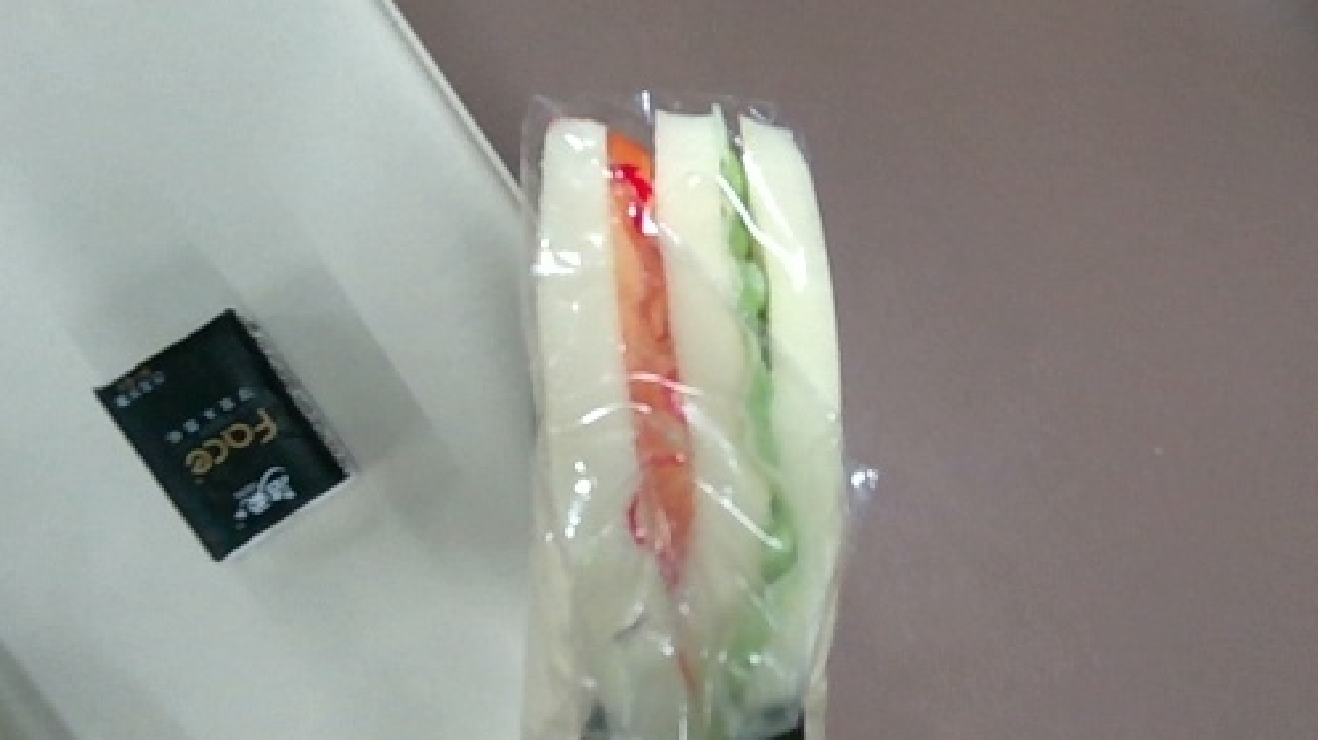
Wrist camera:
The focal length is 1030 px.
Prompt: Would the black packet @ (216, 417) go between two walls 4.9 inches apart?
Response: Yes

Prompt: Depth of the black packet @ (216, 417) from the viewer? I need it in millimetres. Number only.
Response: 353

